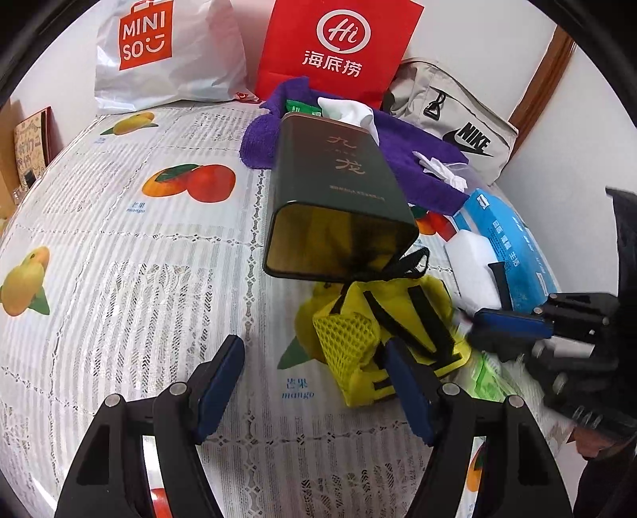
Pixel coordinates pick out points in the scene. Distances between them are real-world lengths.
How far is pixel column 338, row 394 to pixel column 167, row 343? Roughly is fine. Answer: approximately 4 inches
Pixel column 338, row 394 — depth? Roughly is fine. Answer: approximately 5 inches
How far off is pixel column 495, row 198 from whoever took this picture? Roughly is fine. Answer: approximately 9 inches
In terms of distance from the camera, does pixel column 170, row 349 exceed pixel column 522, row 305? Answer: nope
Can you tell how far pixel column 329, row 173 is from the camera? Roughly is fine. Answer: approximately 5 inches
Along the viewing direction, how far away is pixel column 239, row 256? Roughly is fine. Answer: approximately 6 inches
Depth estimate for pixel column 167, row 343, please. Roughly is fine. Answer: approximately 4 inches
